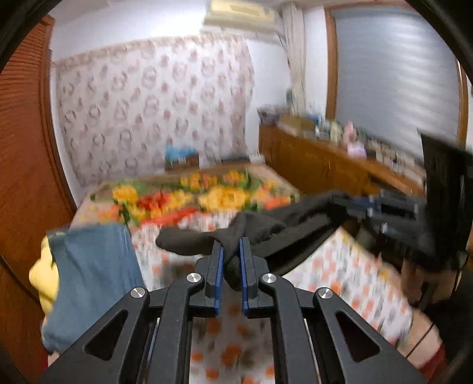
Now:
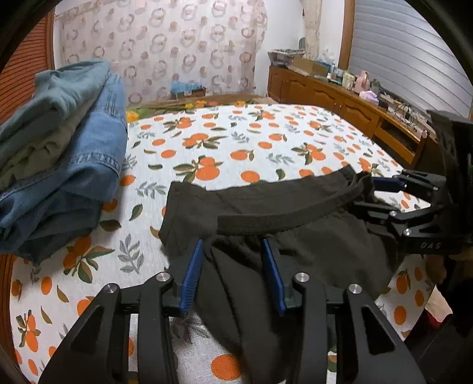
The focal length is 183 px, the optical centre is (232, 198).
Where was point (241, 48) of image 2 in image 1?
[231, 108]
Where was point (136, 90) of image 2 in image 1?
[132, 154]
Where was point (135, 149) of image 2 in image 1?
hidden
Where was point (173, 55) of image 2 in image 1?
[166, 118]
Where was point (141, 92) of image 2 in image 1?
[136, 156]
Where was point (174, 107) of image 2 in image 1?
[169, 184]
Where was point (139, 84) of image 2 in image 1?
[135, 148]
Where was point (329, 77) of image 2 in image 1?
[317, 132]
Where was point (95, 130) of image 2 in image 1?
hidden
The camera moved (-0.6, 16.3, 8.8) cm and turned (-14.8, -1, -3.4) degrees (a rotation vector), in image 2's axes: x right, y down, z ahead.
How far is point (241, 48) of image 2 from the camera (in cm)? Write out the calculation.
In image 1: (231, 108)
Lens distortion: too large to triangulate
Depth by eye ≈ 145.5 cm
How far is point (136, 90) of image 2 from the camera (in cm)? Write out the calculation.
In image 1: (132, 154)
Lens distortion: too large to triangulate
Depth by eye ≈ 142.5 cm
